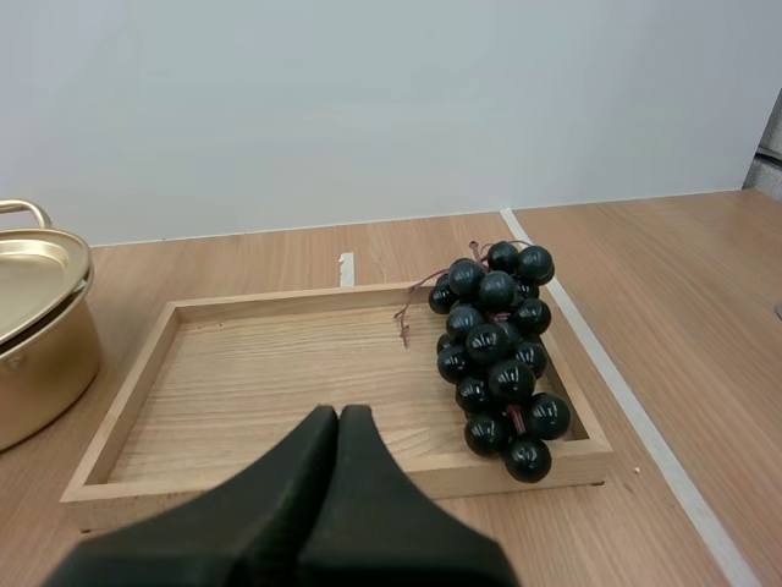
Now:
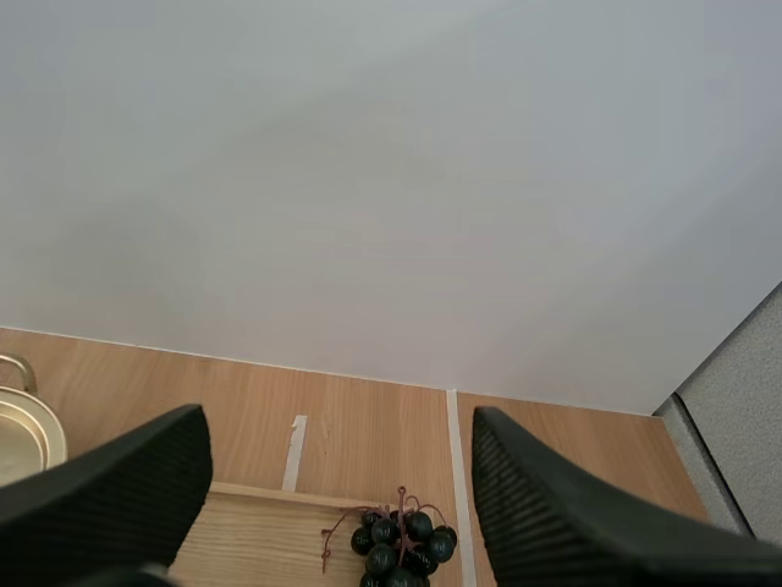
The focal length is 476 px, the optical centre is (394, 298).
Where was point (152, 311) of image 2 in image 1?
[169, 182]
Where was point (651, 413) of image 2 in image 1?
[742, 186]
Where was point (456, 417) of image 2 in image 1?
[518, 225]
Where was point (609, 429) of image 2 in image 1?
[697, 206]
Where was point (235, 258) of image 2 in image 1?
[236, 78]
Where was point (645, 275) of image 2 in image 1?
out of view
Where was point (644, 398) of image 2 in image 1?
[726, 164]
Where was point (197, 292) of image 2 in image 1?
[208, 141]
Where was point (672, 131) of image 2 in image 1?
out of view
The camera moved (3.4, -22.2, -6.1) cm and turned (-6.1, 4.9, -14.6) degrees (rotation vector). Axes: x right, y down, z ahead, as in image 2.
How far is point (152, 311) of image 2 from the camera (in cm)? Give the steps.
Match in image 1: (169, 182)
Lens distortion: small
Without the rotation = (169, 182) rotated by (6.1, -4.9, 14.6) degrees = (154, 57)
Disparity in y = 57 - 311 = -254 px
Pixels from centre = 57 - 298 = -241 px
Depth = (focal length * move down - pixels from centre * move ahead) / disparity = (476 * (-22.2) - (-241) * (-6.1)) / (-254) = (-10567.2 - 1470.1) / (-254) = -12037.3 / (-254) = 47.4 cm
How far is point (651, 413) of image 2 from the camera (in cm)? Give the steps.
Match in image 1: (742, 186)
Lens distortion: small
Without the rotation = (742, 186) rotated by (6.1, -4.9, 14.6) degrees = (712, 224)
Disparity in y = 224 - 413 = -189 px
Pixels from centre = 224 - 298 = -74 px
Depth = (focal length * move down - pixels from centre * move ahead) / disparity = (476 * (-22.2) - (-74) * (-6.1)) / (-189) = (-10567.2 - 451.4) / (-189) = -11018.6 / (-189) = 58.3 cm
